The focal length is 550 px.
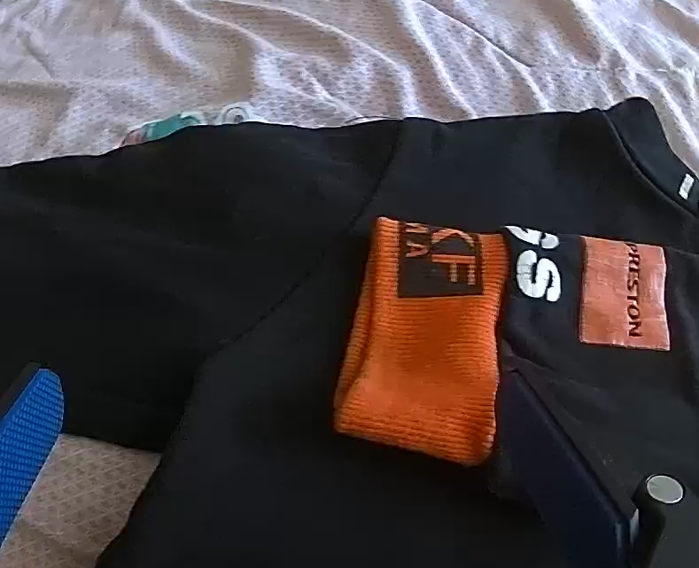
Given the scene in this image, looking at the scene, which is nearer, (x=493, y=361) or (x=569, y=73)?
(x=493, y=361)

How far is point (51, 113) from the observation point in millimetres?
267

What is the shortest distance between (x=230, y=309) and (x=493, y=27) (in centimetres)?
24.3

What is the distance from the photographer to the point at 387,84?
0.273 m

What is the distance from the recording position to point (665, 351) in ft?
0.617

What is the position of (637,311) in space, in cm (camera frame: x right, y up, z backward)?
(11.6, -1.4, -19.7)

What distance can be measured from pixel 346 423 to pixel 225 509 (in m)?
0.044

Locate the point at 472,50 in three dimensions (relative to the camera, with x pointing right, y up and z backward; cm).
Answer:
(7.6, 13.5, -29.4)

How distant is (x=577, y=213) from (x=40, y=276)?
230 millimetres

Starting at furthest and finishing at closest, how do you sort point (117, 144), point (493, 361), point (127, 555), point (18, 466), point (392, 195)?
point (117, 144) > point (392, 195) > point (493, 361) > point (127, 555) > point (18, 466)

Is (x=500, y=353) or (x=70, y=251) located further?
(x=70, y=251)

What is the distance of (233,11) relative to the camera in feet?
1.060

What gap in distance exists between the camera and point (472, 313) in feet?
0.612

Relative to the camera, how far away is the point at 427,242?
19.9 cm

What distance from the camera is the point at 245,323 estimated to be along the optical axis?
189mm

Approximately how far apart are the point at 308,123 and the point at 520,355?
15.1cm

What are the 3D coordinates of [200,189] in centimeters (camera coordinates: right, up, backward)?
(-6.3, 4.0, -22.3)

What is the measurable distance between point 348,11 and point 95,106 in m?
0.166

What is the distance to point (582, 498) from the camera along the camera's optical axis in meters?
0.079

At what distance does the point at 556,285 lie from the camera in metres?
0.196

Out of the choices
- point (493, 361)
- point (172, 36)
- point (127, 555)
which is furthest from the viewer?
point (172, 36)

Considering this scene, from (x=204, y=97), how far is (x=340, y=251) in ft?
0.424
